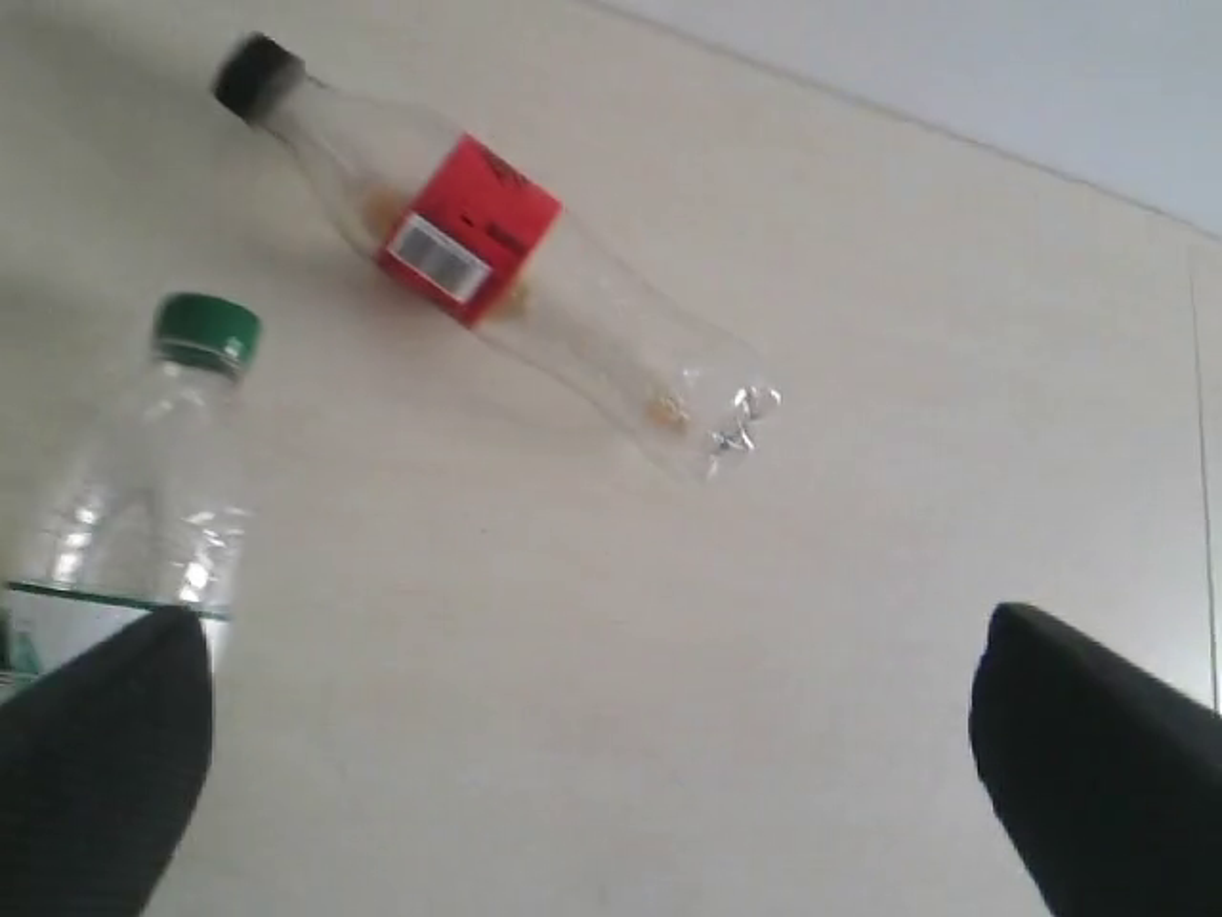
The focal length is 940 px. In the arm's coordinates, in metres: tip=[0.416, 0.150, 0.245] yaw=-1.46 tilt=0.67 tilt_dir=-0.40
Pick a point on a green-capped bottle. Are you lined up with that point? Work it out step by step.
Green-capped bottle: at (125, 518)
Where the gripper would land if lowered straight down: (344, 636)
Error right in the image ~ -0.076 m
Error up in the image ~ 0.039 m
Image right, in the arm's axes = (cos(yaw), sin(yaw)) = (cos(-1.46), sin(-1.46)) = (0.111, -0.994)
Image up, in the arm's axes = (-sin(yaw), cos(yaw)) = (0.994, 0.111)
Move = error right * image right + error up * image up = -0.076 * (0.111, -0.994) + 0.039 * (0.994, 0.111) = (0.030, 0.080) m
New position = tip + move = (0.416, 0.150) + (0.030, 0.080) = (0.446, 0.230) m
Distance to move = sqrt(0.030**2 + 0.080**2) = 0.085 m
Lined up (within 0.02 m)? 0.085 >= 0.02, so no
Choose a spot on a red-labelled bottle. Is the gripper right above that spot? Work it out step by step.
Red-labelled bottle: at (487, 268)
Where the gripper would land if lowered straight down: (344, 636)
Error right in the image ~ 0.035 m
Error up in the image ~ 0.133 m
Image right, in the arm's axes = (cos(yaw), sin(yaw)) = (cos(-1.46), sin(-1.46)) = (0.111, -0.994)
Image up, in the arm's axes = (-sin(yaw), cos(yaw)) = (0.994, 0.111)
Move = error right * image right + error up * image up = 0.035 * (0.111, -0.994) + 0.133 * (0.994, 0.111) = (0.136, -0.020) m
New position = tip + move = (0.416, 0.150) + (0.136, -0.020) = (0.552, 0.130) m
Distance to move = sqrt(0.136**2 + (-0.020)**2) = 0.137 m
Lined up (within 0.02 m)? 0.137 >= 0.02, so no
